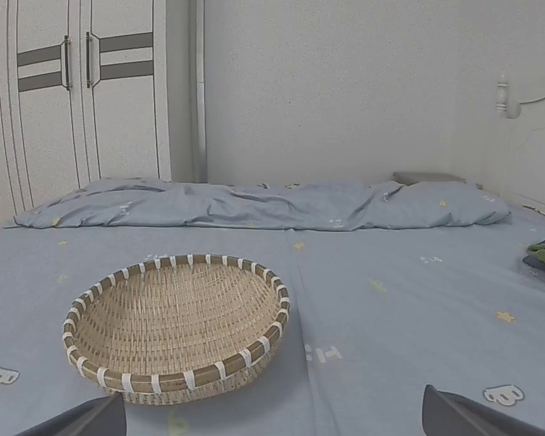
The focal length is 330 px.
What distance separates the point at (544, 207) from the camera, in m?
1.083
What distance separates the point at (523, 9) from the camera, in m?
1.101
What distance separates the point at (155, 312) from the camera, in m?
0.464
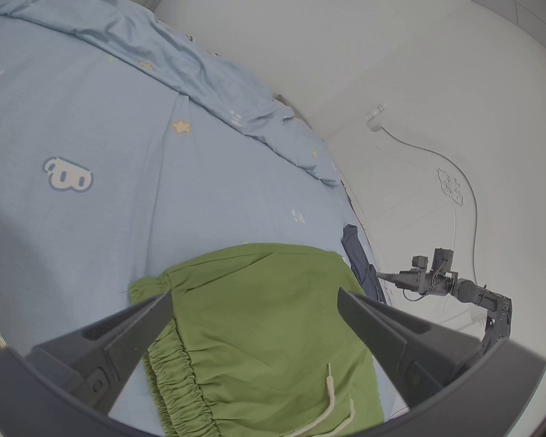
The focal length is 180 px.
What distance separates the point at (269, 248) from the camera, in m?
0.255
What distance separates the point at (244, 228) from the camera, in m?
0.260
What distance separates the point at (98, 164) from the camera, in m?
0.128
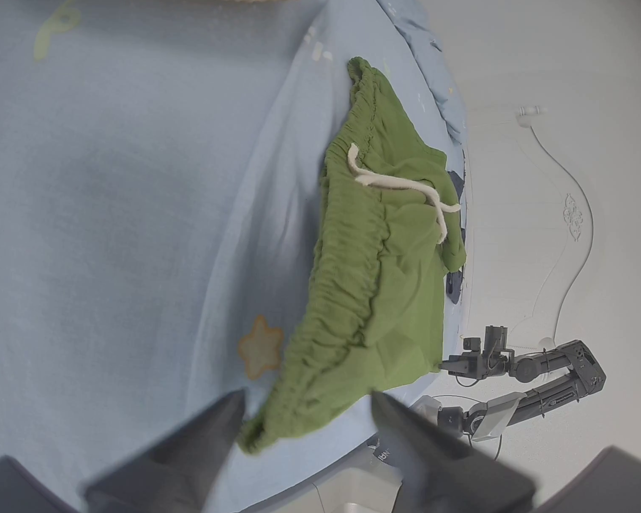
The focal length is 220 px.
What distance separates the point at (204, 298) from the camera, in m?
0.096
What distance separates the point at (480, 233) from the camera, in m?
0.947
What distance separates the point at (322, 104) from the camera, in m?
0.167
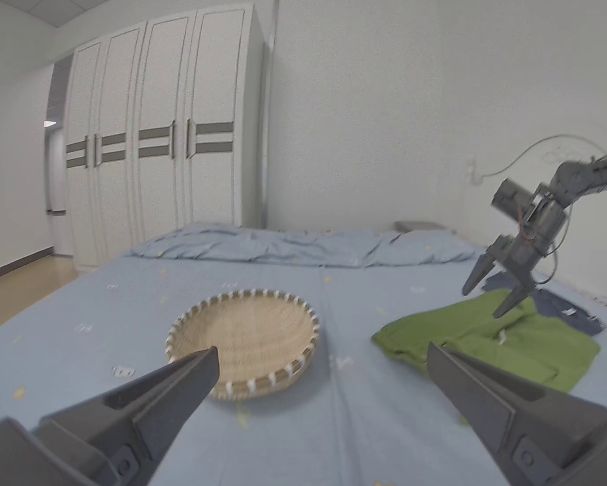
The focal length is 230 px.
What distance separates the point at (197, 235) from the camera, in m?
1.075
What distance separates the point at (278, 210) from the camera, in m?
1.921
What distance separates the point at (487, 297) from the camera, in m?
0.573
